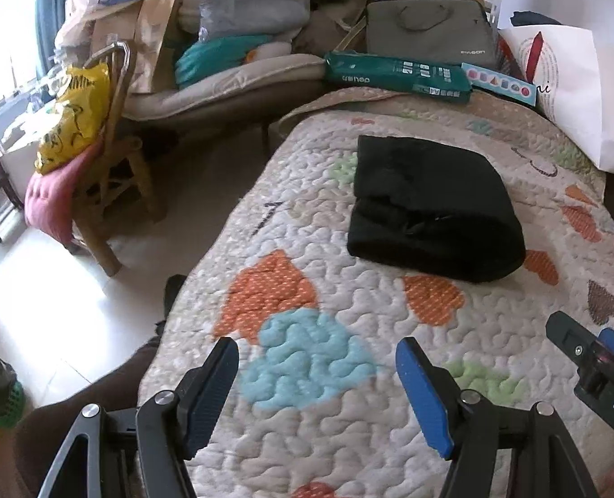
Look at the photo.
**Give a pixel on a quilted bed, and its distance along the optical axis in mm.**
<301, 420>, 156 millimetres

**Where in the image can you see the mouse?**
I don't see a mouse.

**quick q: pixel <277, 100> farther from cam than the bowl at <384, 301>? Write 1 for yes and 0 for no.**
This photo doesn't show any bowl.

